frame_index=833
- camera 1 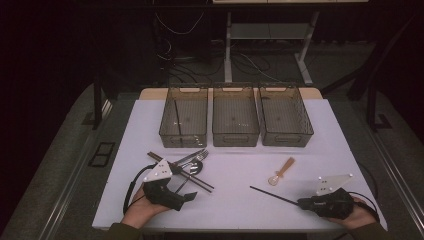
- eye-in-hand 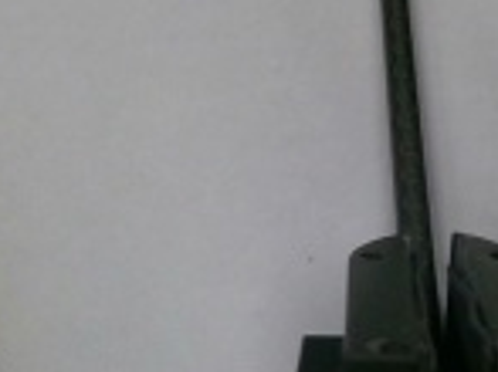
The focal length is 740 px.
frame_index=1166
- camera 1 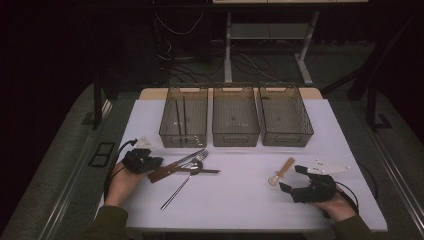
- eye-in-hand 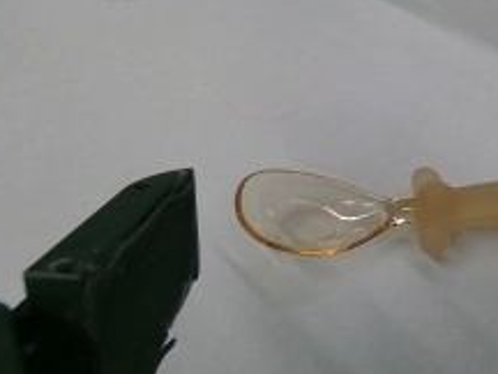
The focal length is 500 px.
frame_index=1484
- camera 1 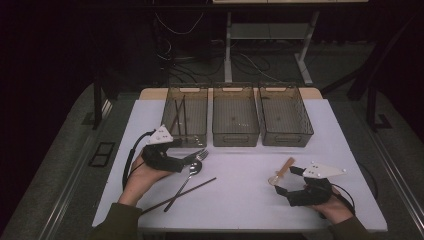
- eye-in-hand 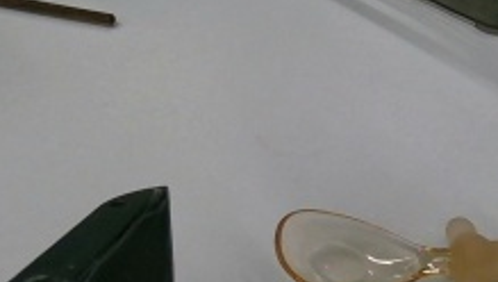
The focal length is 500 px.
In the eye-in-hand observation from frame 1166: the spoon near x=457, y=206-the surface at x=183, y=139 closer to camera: The spoon near x=457, y=206
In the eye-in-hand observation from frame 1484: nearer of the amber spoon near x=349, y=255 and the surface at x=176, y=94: The amber spoon near x=349, y=255
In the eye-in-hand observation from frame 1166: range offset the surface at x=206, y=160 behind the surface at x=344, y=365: 51 mm
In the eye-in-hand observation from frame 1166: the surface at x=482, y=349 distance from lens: 117 mm
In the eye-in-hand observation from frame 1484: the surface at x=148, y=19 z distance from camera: 257 mm
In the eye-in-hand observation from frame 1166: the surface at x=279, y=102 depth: 183 mm
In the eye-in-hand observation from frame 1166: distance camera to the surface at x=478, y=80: 168 mm
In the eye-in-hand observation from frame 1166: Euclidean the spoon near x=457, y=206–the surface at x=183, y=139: 97 mm
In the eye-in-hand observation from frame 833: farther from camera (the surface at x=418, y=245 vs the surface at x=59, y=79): The surface at x=59, y=79
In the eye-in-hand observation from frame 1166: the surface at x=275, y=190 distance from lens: 160 mm
